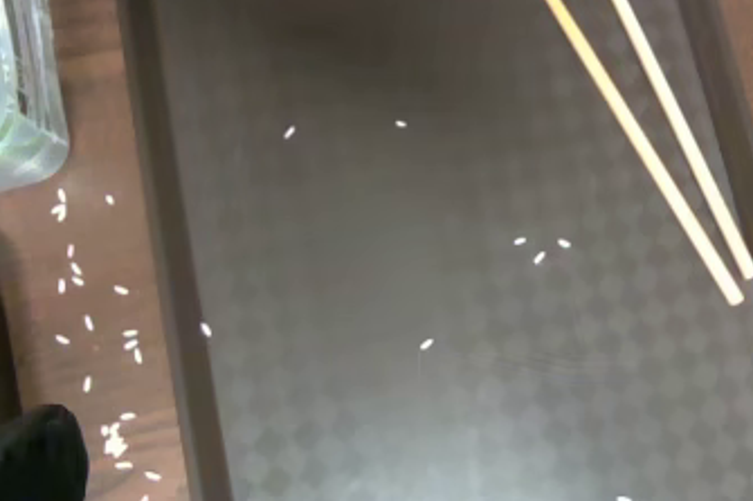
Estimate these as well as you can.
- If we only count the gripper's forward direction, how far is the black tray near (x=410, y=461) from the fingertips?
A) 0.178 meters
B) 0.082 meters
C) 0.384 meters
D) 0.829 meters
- A
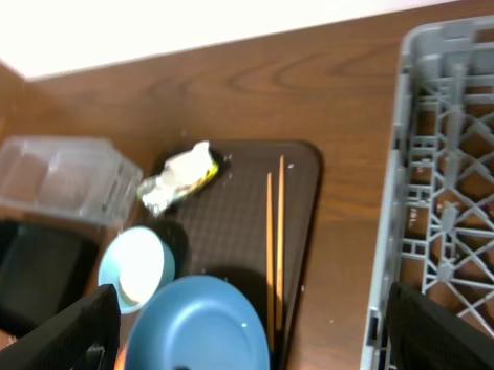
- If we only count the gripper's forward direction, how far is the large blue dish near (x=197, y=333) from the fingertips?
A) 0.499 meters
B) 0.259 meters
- B
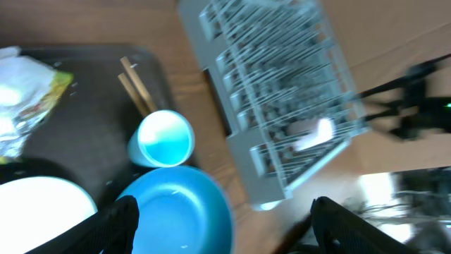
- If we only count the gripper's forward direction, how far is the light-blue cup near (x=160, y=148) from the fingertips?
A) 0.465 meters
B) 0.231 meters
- B
